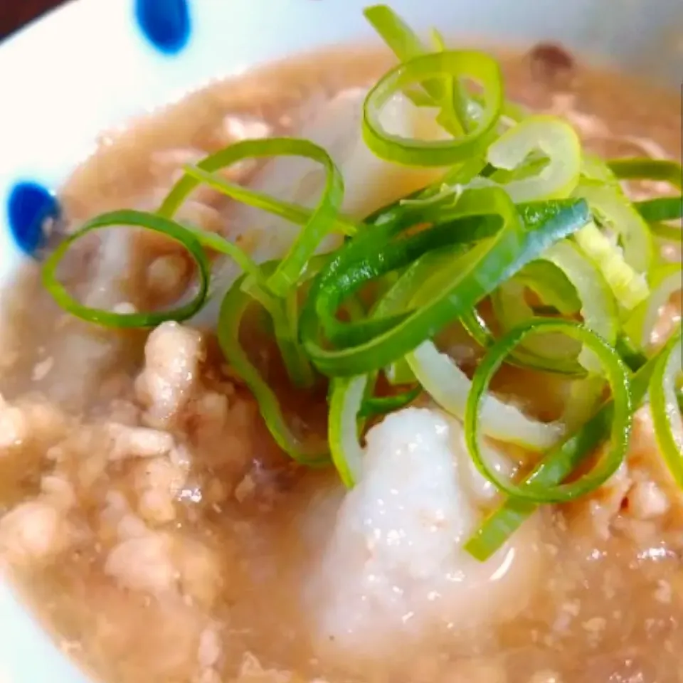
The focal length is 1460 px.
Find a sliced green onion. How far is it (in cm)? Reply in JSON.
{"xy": [444, 282], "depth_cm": 16.6}
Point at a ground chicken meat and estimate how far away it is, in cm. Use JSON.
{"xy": [168, 372], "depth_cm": 17.3}
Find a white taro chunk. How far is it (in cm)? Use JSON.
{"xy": [413, 549], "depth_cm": 16.2}
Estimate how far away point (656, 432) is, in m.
0.17
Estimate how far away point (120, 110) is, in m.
0.22
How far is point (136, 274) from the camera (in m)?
0.19
